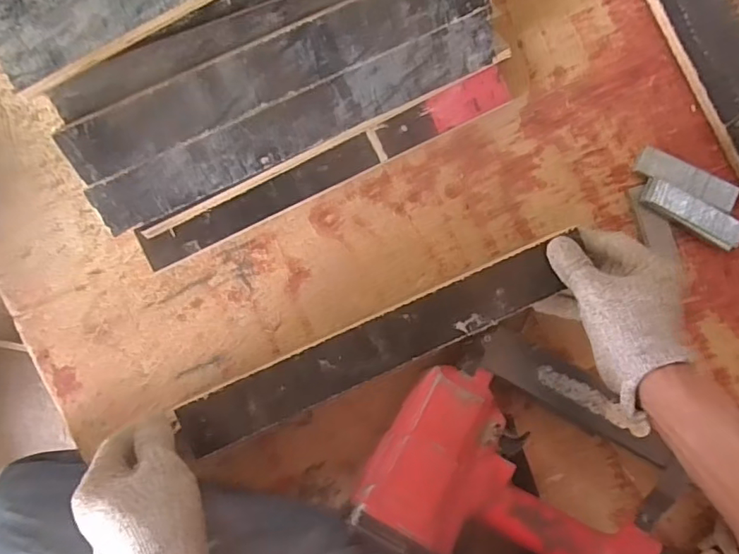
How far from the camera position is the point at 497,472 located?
45.5cm

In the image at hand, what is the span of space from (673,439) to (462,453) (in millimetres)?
155

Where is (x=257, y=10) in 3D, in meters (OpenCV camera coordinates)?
(-0.089, -0.210, 0.422)

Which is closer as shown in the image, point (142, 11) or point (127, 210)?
point (142, 11)

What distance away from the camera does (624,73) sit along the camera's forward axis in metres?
0.523

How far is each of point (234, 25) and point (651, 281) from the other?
0.374 meters

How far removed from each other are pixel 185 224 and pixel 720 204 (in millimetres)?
508

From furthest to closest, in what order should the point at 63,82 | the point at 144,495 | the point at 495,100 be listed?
the point at 495,100, the point at 63,82, the point at 144,495

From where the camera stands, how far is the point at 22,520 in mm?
443

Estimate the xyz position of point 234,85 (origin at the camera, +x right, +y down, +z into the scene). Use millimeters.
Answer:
(-109, -154, 431)

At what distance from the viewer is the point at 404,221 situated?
517 millimetres

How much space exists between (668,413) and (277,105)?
0.376 meters

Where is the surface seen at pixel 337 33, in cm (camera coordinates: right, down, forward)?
(-2.6, -19.6, 43.3)

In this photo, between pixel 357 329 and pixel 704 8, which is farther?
pixel 704 8

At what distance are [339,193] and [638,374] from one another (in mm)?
297

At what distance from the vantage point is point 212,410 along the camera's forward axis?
0.448m

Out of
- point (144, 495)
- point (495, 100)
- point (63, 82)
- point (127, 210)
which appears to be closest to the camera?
point (144, 495)

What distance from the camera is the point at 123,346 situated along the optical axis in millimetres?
502

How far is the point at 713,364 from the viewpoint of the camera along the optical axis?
53.2cm

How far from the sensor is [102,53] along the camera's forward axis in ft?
1.319

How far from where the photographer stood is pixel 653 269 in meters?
0.409

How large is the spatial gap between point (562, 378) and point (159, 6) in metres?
0.446
